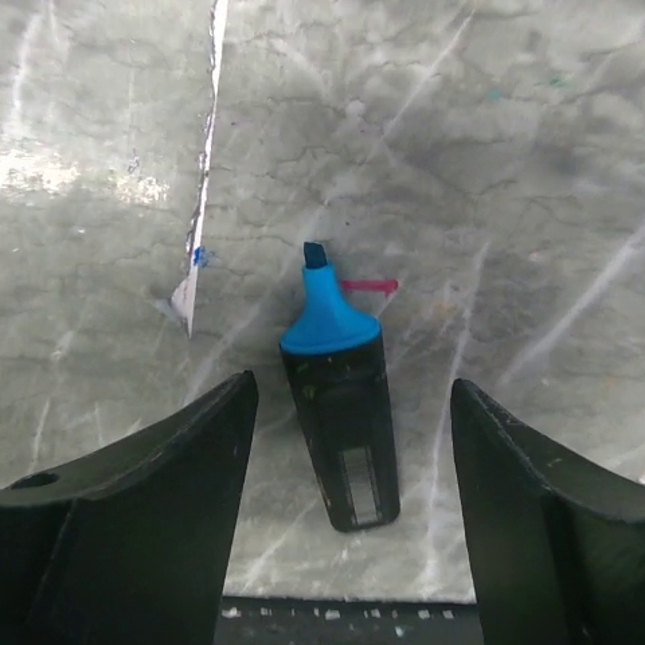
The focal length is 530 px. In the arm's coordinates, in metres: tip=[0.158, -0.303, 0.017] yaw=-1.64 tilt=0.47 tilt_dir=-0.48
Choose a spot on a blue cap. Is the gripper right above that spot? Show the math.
Blue cap: at (329, 325)
Where the gripper would land: (353, 388)
Offset right in the image ≈ -0.007 m
Offset up in the image ≈ 0.022 m
Image right, in the arm's axes = (cos(yaw), sin(yaw)) = (cos(-1.64), sin(-1.64)) = (-0.069, -0.998)
Image up, in the arm's axes = (-sin(yaw), cos(yaw)) = (0.998, -0.069)
Move = offset right × image right + offset up × image up = -0.007 × (-0.069, -0.998) + 0.022 × (0.998, -0.069) = (0.022, 0.005) m
New position = tip + move = (0.158, -0.303) + (0.022, 0.005) = (0.180, -0.298) m
Distance to move = √(0.022² + 0.005²) = 0.023 m
Lined up (within 0.02 m)? 0.023 ≥ 0.02, so no
